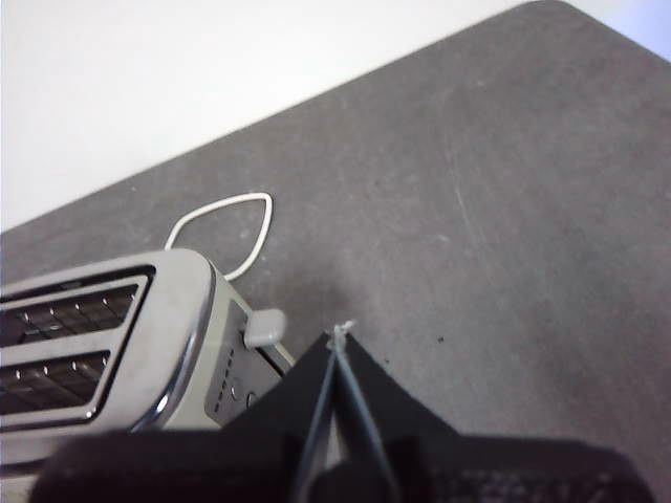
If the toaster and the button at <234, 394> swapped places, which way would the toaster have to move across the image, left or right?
Right.
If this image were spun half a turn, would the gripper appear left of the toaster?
Yes.
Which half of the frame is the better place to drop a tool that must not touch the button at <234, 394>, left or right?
Right.
